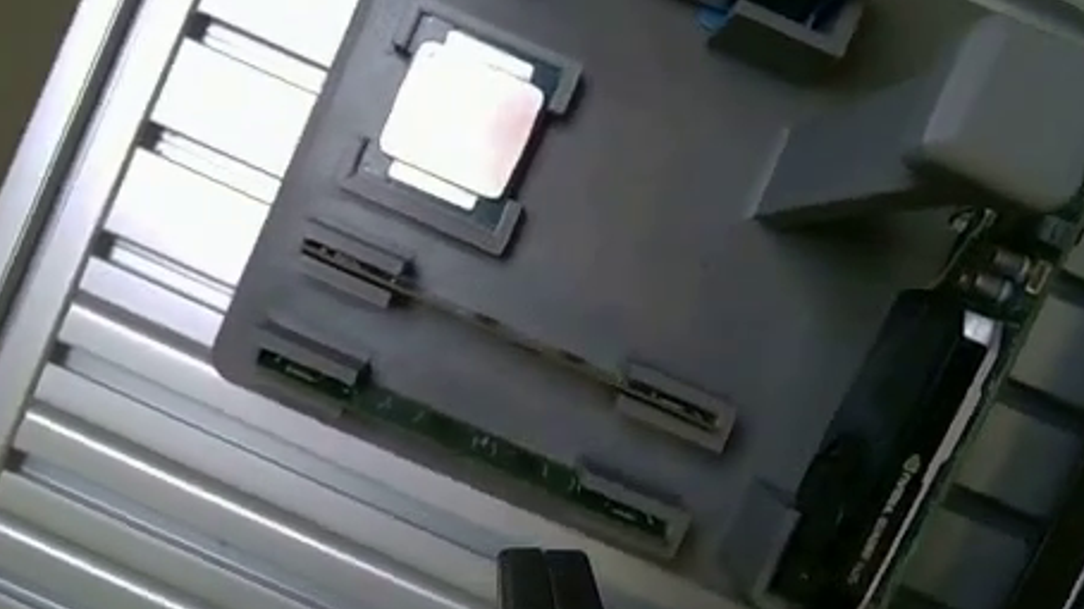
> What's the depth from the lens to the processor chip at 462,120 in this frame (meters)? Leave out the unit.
0.289
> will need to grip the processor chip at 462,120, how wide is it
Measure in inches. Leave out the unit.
1.7
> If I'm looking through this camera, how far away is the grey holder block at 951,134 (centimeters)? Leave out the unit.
16.5
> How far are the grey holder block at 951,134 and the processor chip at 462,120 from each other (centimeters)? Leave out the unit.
15.4
